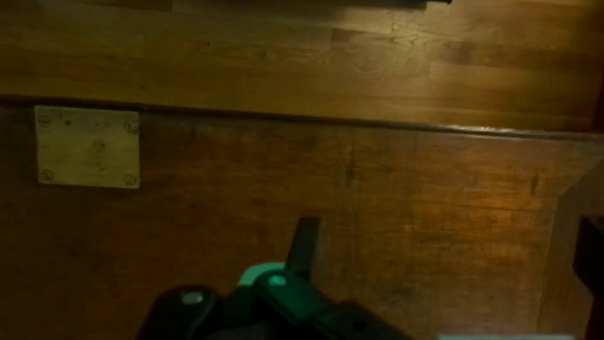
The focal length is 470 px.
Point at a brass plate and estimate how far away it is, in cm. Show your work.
Position in the image: (87, 147)
Edges: (84, 186), (89, 109)
Apparent size = sqrt((89 - 84)^2 + (186 - 109)^2) = 77 px
Physical size: about 6.5 cm
Distance = focal length * physical size / apparent size = 470 * 6.5 / 77 = 39.7 cm
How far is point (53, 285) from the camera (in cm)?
41.5
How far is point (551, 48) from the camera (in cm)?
125.4
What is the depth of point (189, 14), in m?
1.09
